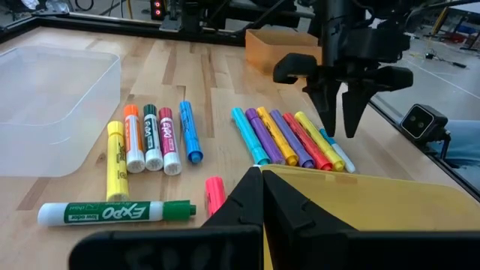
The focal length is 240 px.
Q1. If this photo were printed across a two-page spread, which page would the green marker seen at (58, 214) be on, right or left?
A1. left

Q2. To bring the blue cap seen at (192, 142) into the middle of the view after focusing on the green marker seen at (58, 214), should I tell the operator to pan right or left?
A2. right

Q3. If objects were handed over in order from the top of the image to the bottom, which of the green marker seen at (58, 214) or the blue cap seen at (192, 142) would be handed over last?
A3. the green marker

